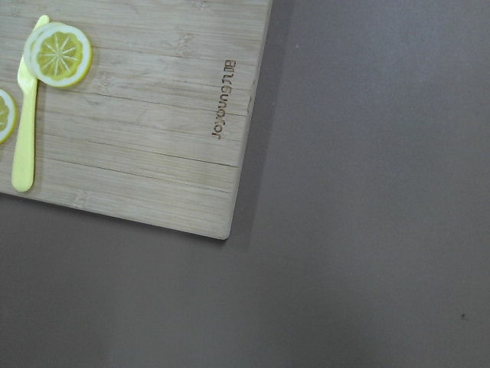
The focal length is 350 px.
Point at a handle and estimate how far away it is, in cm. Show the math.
Pixel: (23, 168)
Edges: (22, 191), (25, 93)
Apparent size = √((25 - 22)² + (191 - 93)²) = 98 px
Actual size ≈ 9.5 cm
Depth = focal length · actual size / apparent size = 350 · 9.5 / 98 = 33.9 cm
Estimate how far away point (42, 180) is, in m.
0.34
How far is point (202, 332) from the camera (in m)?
0.32
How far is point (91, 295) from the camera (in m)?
0.34
